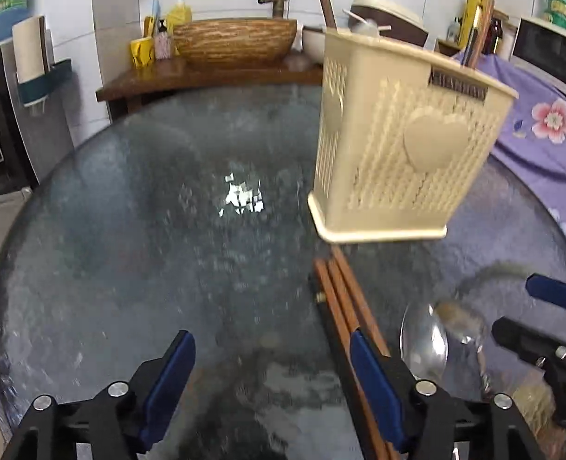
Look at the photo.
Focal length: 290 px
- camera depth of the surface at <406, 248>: 23.5 cm
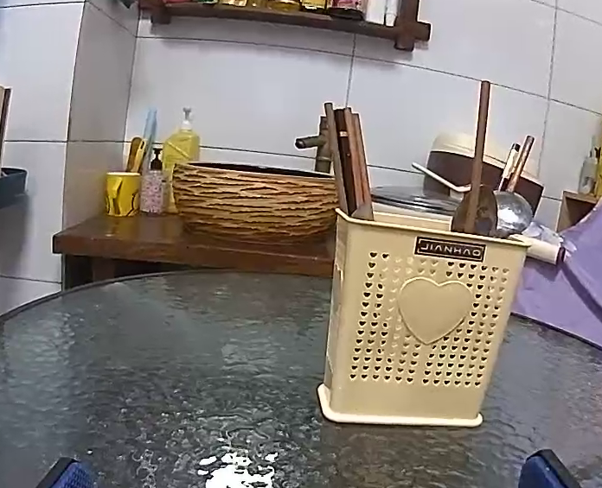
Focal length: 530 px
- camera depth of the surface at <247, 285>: 75.2 cm
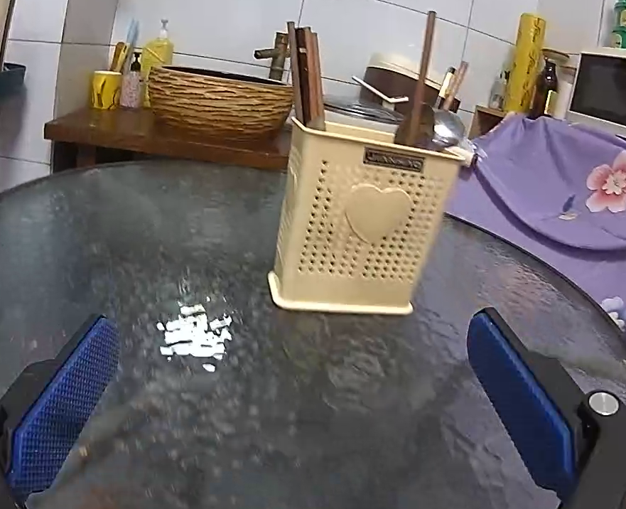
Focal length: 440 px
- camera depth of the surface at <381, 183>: 34.2 cm
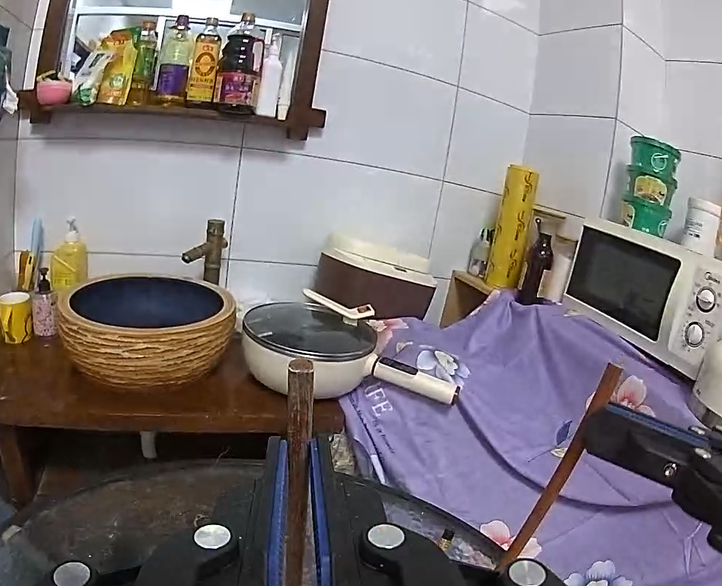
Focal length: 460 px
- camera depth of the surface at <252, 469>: 66.3 cm
